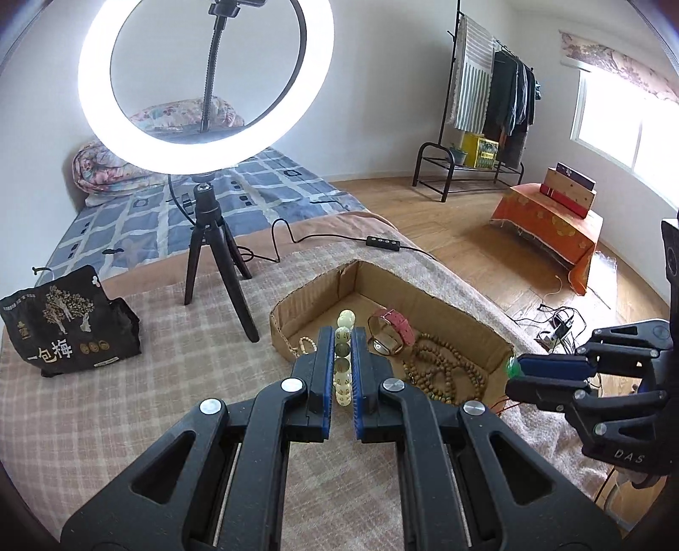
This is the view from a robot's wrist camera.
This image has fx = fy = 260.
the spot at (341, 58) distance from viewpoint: 128 centimeters.
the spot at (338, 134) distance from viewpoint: 163 centimeters.
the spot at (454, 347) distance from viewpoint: 32 centimeters.
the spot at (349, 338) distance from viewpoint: 12 centimeters.
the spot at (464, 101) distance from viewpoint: 146 centimeters.
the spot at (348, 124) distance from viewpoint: 162 centimeters.
